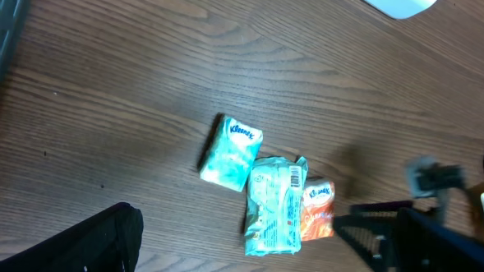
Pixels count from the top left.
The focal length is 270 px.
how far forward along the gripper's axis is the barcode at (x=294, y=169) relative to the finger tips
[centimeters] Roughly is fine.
20 cm
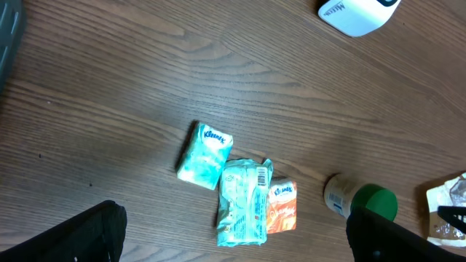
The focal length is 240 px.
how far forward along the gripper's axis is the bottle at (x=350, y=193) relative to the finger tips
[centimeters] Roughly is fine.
21 cm
